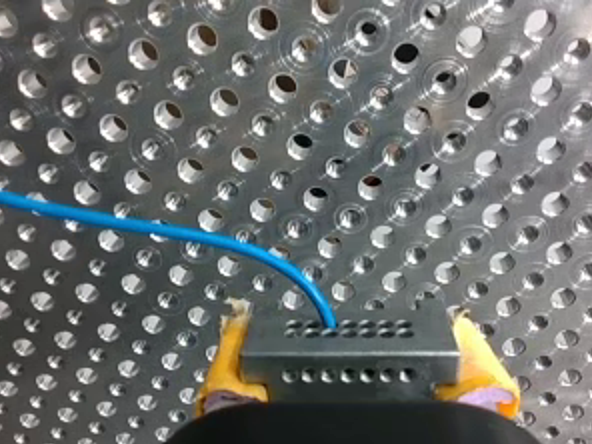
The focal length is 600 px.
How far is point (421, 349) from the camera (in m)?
0.114
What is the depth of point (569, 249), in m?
0.218
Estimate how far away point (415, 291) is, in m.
0.231
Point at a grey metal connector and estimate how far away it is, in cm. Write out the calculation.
Pixel: (353, 339)
Opposite edges: (242, 352), (456, 348)
Span in the image = √((456 - 242)² + (352 - 348)²) = 214 px
Real span ≈ 4.0 cm
Depth = focal length × real span / span in the image = 600 × 4.0 / 214 = 11.2 cm
